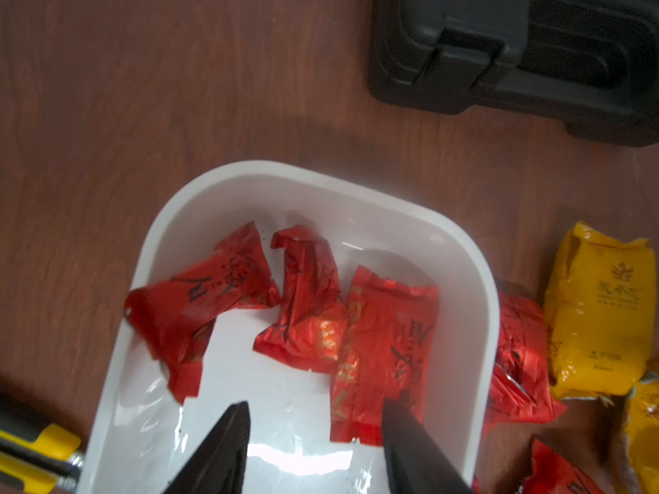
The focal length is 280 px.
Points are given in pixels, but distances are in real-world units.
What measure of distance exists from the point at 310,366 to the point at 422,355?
0.215 feet

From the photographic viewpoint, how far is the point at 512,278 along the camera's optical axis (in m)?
0.22

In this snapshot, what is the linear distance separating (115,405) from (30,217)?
13.8 cm

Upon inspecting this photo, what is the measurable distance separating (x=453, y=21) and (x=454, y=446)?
0.683 ft

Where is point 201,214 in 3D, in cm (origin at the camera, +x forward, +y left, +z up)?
(13.1, 6.2, 1.4)

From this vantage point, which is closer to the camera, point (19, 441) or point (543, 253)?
point (19, 441)

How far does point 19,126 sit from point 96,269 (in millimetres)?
96

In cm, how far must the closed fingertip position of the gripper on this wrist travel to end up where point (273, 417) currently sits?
10.7

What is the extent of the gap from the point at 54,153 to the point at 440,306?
0.26m

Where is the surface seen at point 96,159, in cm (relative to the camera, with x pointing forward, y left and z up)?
(17.2, 15.0, 5.3)

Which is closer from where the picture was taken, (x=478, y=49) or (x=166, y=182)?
(x=478, y=49)

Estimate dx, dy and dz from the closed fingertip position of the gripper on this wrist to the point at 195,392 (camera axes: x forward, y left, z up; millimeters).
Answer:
(27, 57, -10)

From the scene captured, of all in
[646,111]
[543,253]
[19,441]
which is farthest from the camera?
[543,253]

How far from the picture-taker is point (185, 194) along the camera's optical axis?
0.376 ft

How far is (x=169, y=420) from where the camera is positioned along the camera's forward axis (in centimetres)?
16.7

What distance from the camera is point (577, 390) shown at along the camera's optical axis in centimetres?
19.5

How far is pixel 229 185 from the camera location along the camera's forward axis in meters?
0.13

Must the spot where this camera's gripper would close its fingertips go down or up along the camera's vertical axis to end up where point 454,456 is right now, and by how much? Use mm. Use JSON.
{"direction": "down", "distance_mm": 52}

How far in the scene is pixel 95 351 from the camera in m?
0.17

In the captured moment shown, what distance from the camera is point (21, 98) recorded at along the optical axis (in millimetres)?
167

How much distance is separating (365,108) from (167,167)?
14.3cm

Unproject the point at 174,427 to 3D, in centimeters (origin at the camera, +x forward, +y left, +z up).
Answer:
(17.0, 9.9, -10.7)

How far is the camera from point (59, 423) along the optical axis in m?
0.16

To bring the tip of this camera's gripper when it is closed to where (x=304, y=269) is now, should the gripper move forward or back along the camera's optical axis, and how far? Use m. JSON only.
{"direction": "forward", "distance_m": 0.061}

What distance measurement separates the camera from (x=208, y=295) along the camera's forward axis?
122mm

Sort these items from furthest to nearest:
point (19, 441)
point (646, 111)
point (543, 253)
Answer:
point (543, 253)
point (646, 111)
point (19, 441)

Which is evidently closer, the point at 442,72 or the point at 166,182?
the point at 442,72
